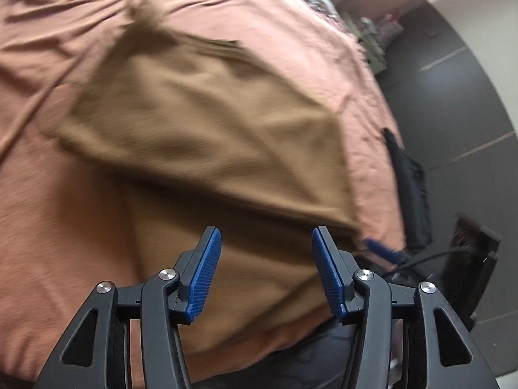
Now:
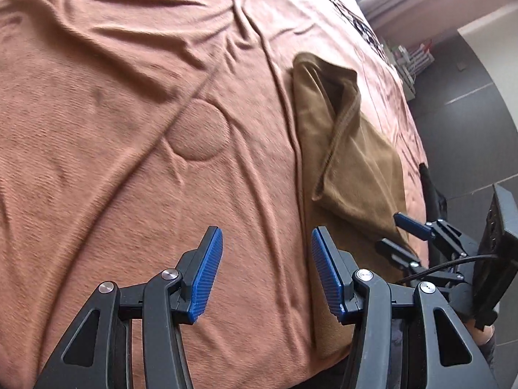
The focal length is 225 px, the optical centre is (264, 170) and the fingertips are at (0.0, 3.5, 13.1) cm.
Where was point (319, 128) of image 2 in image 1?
[184, 93]
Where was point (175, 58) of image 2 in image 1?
[51, 55]
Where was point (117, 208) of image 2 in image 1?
out of view
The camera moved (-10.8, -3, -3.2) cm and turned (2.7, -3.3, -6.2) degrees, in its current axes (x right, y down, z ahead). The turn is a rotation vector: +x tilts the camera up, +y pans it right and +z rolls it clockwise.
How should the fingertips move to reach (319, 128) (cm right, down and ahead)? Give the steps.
In image 1: (184, 93)
Lens distortion: small
Corrected for the turn = (184, 93) rotated by (-2.7, 3.3, 6.2) degrees = (207, 99)
Parallax in x = 207 − 319 = -112 px
Pixels from centre = 207 − 264 = -57 px
Depth = (focal length × move right − pixels from centre × move ahead) ÷ parallax = (225 × (-10.8) − (-57) × (-3.2)) ÷ (-112) = (-2430 − 182.4) ÷ (-112) = -2612.4 ÷ (-112) = 23.3 cm
Right of the camera ≈ 5.8 cm
Down from the camera ≈ -4.5 cm
From the fingertips = (right, down, depth) − fingertips = (5.8, -4.5, 23.3) − (0.0, 3.5, 13.1) = (5.8, -8.0, 10.2) cm
If I closed now, would that point be between the fingertips? no
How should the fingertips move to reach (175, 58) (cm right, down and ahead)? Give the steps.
In image 1: (51, 55)
Lens distortion: too large to triangulate
Estimated depth ≈ 16.6 cm
Right of the camera ≈ -7.7 cm
Down from the camera ≈ -9.7 cm
From the fingertips = (right, down, depth) − fingertips = (-7.7, -9.7, 16.6) − (0.0, 3.5, 13.1) = (-7.7, -13.2, 3.5) cm
If I closed now, would that point be between the fingertips? no
